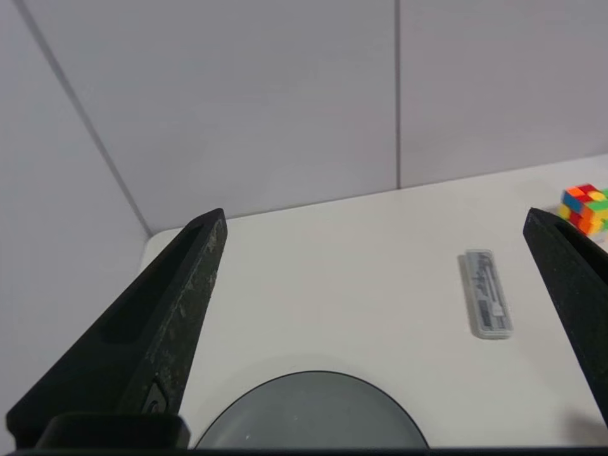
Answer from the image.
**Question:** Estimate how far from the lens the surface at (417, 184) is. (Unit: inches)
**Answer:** Maybe 25 inches.

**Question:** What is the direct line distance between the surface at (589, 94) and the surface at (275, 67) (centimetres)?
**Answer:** It's about 45 centimetres.

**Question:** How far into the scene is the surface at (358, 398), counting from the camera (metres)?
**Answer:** I'd estimate 0.39 metres.

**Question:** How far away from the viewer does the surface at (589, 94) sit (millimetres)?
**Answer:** The camera is 552 millimetres from the surface at (589, 94).

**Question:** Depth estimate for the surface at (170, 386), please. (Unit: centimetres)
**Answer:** Close to 8 centimetres.

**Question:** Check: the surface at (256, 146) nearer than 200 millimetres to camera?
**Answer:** nope

